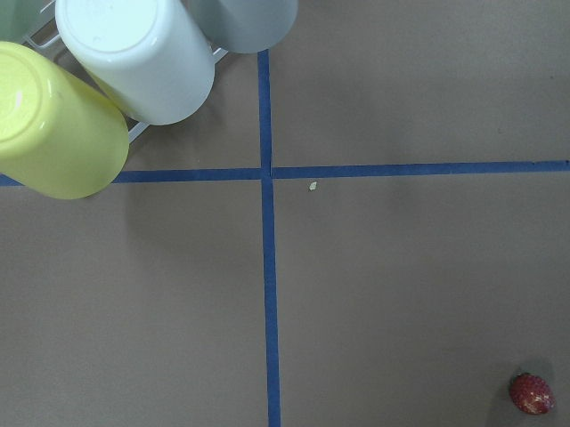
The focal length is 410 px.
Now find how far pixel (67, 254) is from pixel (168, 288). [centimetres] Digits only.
8.6

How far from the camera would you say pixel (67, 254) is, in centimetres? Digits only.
33.5

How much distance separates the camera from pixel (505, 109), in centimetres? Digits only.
36.3

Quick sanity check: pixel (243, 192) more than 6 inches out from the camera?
Yep

